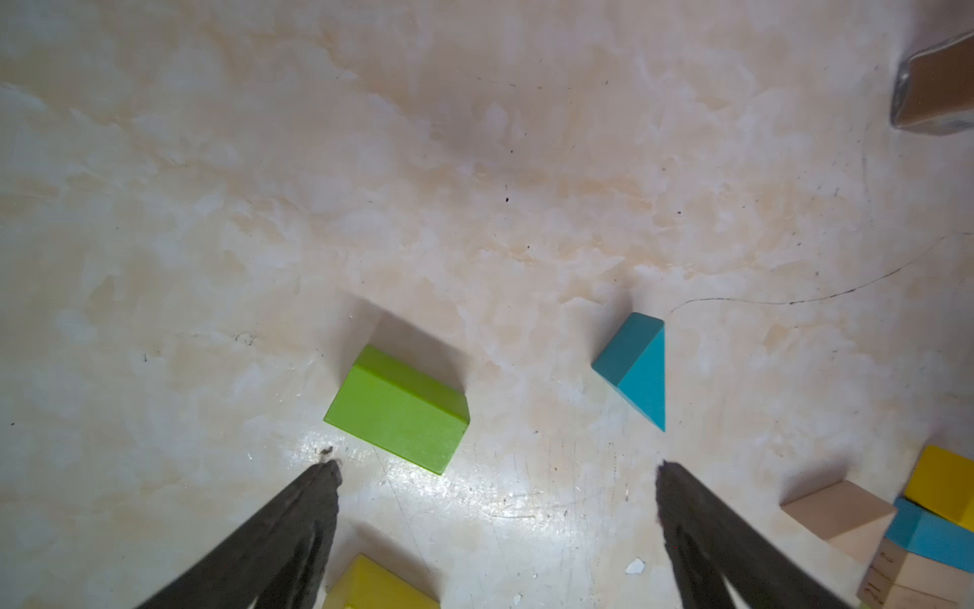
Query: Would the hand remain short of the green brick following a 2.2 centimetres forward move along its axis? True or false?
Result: true
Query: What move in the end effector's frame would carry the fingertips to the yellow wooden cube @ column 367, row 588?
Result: left: 6.3 centimetres, down: 11.9 centimetres, forward: 2.9 centimetres
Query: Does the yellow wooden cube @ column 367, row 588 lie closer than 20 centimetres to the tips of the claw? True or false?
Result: true
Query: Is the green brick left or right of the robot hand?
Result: left
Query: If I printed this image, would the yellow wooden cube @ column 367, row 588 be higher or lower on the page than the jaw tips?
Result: lower
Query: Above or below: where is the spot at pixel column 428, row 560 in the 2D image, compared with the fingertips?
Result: below
